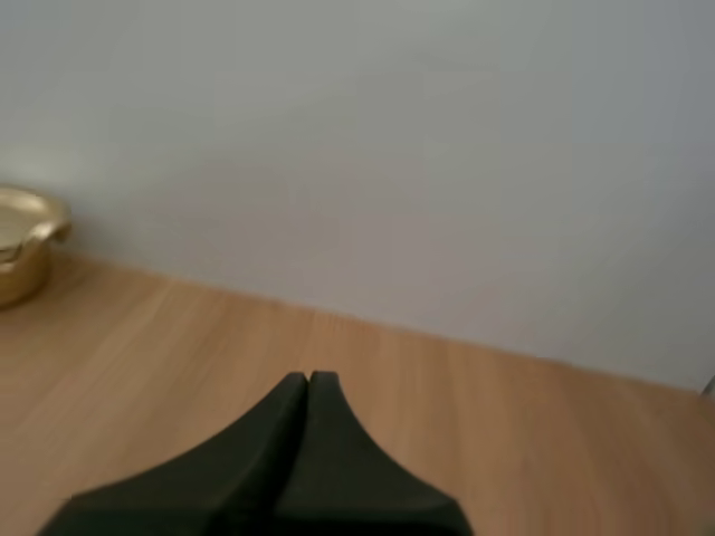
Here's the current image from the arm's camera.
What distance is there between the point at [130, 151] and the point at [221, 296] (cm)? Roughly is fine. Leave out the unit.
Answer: 19
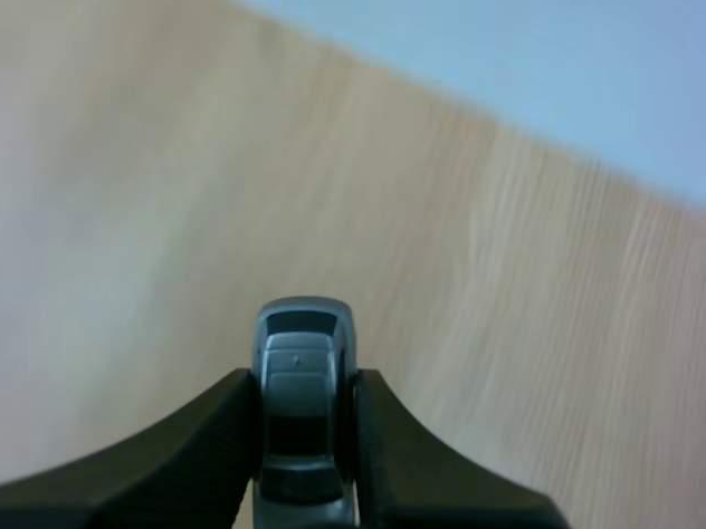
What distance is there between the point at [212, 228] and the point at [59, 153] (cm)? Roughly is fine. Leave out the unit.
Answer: 8
